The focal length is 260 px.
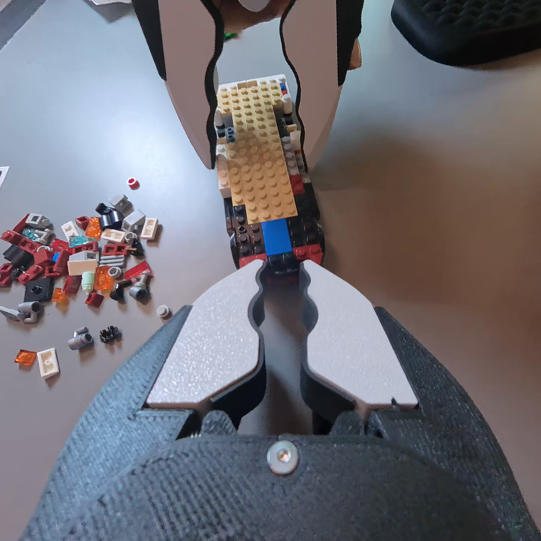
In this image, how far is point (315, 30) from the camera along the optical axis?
0.129m

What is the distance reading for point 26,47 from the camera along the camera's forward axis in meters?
0.309

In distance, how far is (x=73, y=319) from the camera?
173 millimetres

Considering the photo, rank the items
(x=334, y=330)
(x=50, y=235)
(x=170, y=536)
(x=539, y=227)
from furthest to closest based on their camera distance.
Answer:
1. (x=50, y=235)
2. (x=539, y=227)
3. (x=334, y=330)
4. (x=170, y=536)

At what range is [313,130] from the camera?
6.35 inches

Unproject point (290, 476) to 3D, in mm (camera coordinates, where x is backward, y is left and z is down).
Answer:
(-46, -4, 38)

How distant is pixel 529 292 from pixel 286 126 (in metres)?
0.198

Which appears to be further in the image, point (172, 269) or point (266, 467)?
point (172, 269)

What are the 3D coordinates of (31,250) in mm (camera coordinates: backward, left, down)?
(-195, 169, -14)

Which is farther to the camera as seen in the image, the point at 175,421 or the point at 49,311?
the point at 49,311

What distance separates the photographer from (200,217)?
0.195 metres

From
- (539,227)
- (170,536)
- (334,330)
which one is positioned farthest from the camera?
(539,227)

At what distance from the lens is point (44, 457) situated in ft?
0.465

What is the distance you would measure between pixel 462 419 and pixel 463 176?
192mm

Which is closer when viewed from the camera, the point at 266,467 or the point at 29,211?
the point at 266,467

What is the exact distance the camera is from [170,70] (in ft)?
0.480

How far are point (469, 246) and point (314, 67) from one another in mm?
143

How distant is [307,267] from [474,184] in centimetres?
15.7

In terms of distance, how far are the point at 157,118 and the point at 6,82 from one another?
0.594 feet

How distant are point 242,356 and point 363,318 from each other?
43mm

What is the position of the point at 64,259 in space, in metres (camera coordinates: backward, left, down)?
(-0.187, 0.142, -0.007)

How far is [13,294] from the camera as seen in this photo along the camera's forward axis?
0.185 meters

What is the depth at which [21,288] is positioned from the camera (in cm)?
18.7
